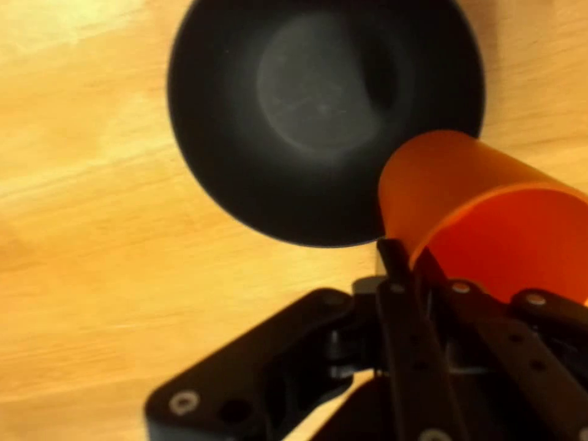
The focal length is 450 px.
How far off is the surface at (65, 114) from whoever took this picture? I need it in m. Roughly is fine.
0.33 metres
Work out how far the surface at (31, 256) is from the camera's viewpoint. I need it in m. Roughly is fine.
0.40 metres
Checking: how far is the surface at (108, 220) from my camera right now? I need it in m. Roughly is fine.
0.38 metres
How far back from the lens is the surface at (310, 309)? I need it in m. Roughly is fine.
0.11 metres
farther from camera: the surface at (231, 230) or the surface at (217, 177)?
The surface at (231, 230)
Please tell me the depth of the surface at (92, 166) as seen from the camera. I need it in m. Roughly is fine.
0.35 metres
